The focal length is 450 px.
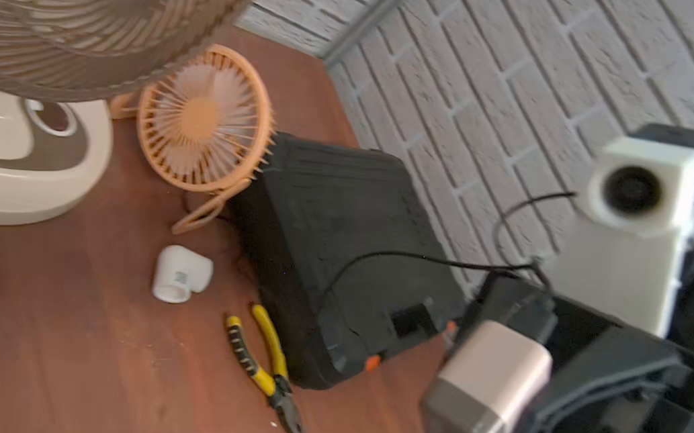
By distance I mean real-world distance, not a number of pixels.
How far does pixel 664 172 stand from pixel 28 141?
0.402 metres

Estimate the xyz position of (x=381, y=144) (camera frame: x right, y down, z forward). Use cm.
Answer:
(5.4, -12.1, 88.3)

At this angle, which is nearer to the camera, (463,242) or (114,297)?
(114,297)

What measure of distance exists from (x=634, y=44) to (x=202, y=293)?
639mm

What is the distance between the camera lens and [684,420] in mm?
247

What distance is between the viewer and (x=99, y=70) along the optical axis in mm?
275

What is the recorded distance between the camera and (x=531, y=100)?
76.6cm

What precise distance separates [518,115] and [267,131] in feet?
1.593

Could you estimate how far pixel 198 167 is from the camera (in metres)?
0.413

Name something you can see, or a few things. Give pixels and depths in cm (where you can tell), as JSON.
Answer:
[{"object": "small white block", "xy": [182, 276], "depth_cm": 38.0}, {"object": "pinkish charger adapter", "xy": [485, 395]}]

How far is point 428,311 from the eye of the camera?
2.053 ft

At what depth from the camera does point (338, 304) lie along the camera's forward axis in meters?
0.475

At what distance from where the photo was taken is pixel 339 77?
920mm

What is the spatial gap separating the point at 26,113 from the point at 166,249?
0.155 m

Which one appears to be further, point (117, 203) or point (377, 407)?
point (377, 407)

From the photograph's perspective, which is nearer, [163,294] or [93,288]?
[93,288]

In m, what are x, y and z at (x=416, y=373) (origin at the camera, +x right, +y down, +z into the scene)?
(0.096, 0.220, 0.690)

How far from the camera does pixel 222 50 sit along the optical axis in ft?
1.327
